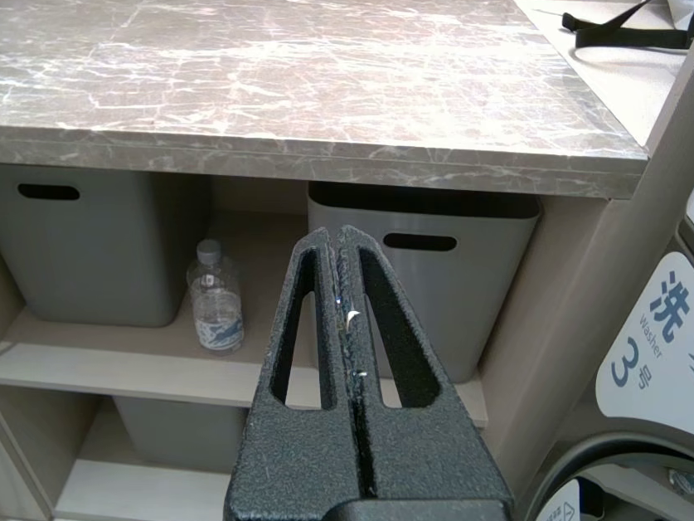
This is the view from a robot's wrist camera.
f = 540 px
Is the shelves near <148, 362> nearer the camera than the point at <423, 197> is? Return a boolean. false
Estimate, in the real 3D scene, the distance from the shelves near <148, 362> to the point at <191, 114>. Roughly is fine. 45 cm
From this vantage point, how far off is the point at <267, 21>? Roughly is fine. 67 cm
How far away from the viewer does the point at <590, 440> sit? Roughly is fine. 46 cm
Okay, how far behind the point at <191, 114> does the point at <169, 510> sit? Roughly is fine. 55 cm
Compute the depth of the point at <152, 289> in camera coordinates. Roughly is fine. 74 cm
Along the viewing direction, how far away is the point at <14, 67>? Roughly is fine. 50 cm
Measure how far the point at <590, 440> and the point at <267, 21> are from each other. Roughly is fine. 59 cm
